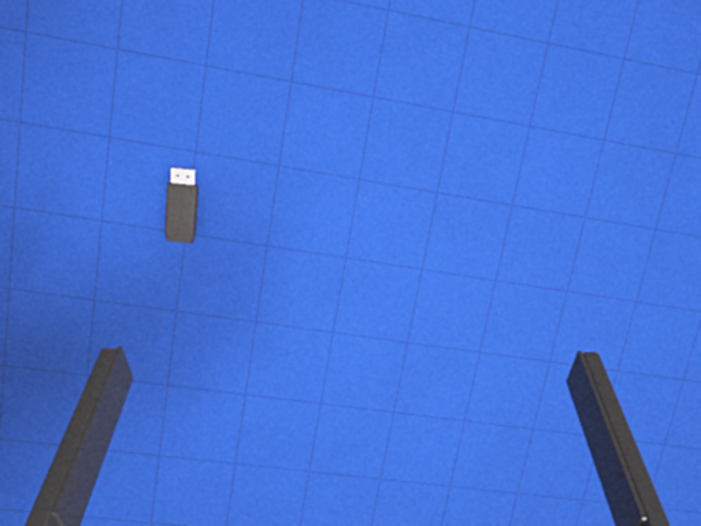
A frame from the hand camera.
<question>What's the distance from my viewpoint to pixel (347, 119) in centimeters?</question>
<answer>36.7</answer>
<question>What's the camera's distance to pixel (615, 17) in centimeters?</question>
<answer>36.9</answer>
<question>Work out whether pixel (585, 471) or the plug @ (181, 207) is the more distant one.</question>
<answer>pixel (585, 471)</answer>
